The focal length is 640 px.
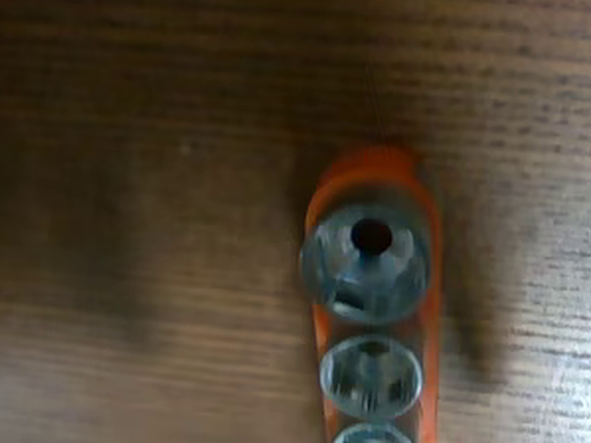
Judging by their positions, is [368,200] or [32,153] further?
[32,153]

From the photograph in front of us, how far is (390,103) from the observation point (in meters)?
0.089

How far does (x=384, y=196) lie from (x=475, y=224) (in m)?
0.022

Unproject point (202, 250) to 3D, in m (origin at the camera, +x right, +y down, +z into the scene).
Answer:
(-0.014, 0.005, 0.104)

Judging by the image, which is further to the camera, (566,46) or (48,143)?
(48,143)

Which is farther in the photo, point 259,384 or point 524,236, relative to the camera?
point 259,384

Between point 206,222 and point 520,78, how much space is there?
51 mm

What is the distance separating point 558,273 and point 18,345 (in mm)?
94

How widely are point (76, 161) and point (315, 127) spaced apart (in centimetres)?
3.7

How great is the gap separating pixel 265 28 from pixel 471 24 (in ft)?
0.089

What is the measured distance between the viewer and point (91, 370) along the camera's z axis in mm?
118

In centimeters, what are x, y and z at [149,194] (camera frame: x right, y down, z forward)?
(-2.2, -0.4, 10.1)

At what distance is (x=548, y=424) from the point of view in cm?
10.4

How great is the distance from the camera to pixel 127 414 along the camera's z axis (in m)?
0.121

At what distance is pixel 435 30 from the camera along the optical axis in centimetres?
8.4

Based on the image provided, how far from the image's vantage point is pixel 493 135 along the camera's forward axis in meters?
0.087

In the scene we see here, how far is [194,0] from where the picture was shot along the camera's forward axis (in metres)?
0.089

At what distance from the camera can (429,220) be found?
0.269ft

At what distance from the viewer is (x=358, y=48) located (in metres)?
0.087

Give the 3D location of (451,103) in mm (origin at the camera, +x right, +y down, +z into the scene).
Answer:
(21, -16, 87)
